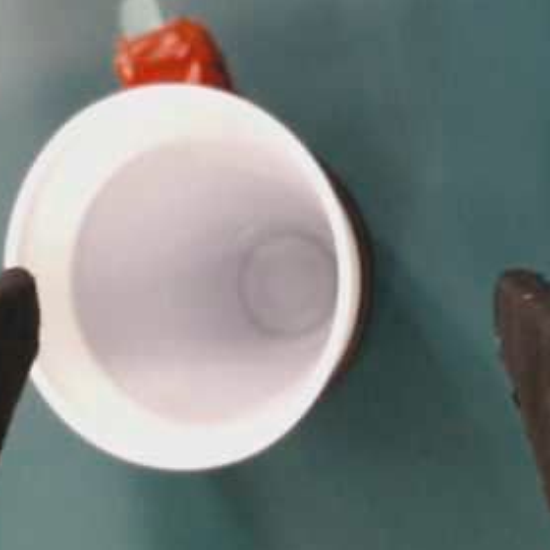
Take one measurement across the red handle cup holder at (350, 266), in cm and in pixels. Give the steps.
Physical size ≈ 7.9 cm
Edges: (89, 441), (271, 114)
Apparent size = √((271 − 89)² + (441 − 114)²) = 374 px
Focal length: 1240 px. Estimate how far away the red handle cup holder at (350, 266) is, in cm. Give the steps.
Distance = focal length × physical size / apparent size = 1240 × 7.9 / 374 = 26.2 cm
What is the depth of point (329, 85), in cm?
33.9
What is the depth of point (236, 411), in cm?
28.1
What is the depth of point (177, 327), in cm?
30.7
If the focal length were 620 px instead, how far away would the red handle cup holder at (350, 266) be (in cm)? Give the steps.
Distance = focal length × physical size / apparent size = 620 × 7.9 / 374 = 13.1 cm
